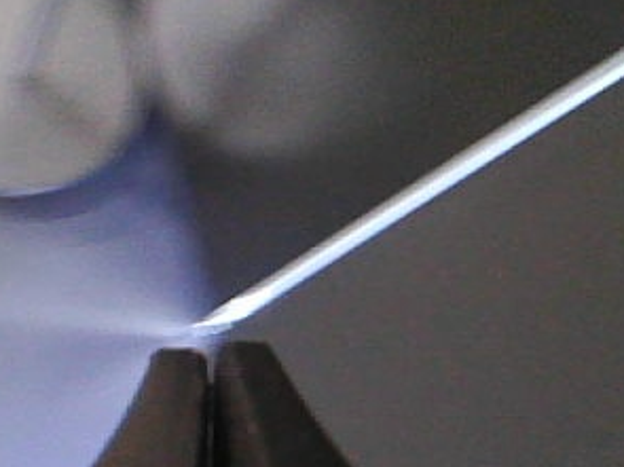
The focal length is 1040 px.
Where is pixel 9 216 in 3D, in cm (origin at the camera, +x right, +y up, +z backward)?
(-34.5, 1.8, -116.8)

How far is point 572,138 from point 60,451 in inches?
23.92

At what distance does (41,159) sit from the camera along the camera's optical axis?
3.856 feet

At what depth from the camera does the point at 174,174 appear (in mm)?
1246

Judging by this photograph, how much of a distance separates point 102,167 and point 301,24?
428mm

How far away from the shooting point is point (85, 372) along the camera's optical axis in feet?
3.715

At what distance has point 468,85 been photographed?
2.257 ft

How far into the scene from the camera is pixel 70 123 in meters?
1.201

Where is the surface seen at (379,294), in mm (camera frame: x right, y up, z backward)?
(50, -47, -805)

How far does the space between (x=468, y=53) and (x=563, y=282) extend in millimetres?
164

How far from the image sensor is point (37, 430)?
1.099m

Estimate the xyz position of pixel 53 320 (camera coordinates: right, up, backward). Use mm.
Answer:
(-285, -97, -1141)

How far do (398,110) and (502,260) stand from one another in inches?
6.12

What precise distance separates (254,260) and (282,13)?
266 mm

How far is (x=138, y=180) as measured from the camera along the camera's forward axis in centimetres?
123.4

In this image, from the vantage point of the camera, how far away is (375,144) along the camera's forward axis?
801 millimetres

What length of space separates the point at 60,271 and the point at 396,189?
515 mm

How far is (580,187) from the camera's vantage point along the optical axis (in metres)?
0.594
